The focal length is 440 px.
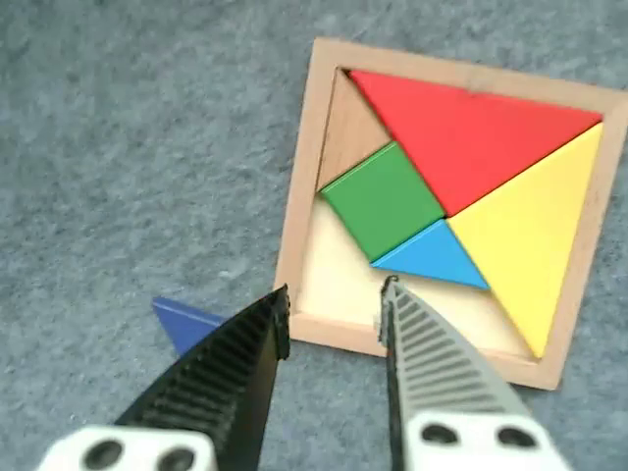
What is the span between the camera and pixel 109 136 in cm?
18.5

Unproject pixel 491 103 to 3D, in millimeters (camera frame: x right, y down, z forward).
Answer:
(66, -49, 166)

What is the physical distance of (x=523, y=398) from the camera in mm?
189

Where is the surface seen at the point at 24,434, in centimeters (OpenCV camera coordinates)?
(-13.5, 9.3, 20.6)

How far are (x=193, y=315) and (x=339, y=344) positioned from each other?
62 mm

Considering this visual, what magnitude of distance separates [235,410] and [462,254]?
0.118 metres

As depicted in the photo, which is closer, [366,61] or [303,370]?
[366,61]

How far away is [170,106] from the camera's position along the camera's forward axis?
7.19 inches

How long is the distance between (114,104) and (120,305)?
0.085 meters

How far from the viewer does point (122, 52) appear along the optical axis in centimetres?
18.1

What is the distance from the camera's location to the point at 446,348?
0.315 feet

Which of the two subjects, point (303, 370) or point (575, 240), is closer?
point (575, 240)

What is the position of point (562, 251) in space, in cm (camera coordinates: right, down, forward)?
(9.6, 0.6, 17.1)

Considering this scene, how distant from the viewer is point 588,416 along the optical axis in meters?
0.189

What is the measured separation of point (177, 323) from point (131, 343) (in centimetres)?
2.8

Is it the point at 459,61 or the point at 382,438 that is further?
the point at 382,438

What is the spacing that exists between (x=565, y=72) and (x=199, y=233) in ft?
0.525

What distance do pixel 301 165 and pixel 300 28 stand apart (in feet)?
0.179

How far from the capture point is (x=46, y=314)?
0.197 metres

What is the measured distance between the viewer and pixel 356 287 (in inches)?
7.28

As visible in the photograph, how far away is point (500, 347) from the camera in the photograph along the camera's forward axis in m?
0.184
